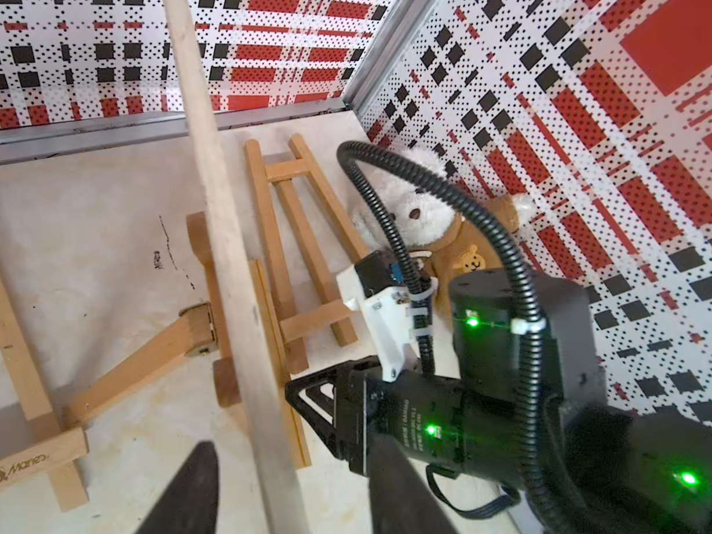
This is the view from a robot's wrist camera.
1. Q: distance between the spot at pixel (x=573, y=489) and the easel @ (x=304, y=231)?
14.0 in
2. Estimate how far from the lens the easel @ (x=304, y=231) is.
19.4 in
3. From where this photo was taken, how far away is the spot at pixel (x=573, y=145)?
19.3 in
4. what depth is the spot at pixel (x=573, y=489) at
8.2 in
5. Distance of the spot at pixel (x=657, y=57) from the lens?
16.3 in
